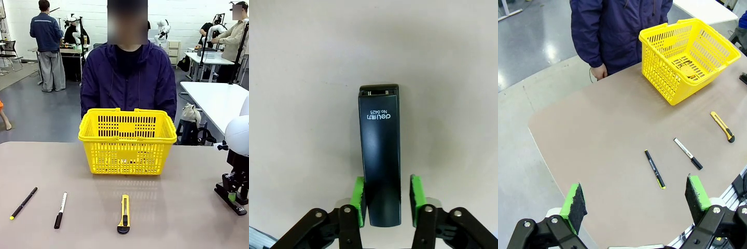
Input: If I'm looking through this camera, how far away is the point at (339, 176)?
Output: 19.6 cm.
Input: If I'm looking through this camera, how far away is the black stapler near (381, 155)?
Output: 13.3 cm.
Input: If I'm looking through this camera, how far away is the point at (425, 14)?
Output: 13.1 cm.
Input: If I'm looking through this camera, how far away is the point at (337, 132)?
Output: 17.6 cm.
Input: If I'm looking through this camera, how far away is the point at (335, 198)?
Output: 21.1 cm.
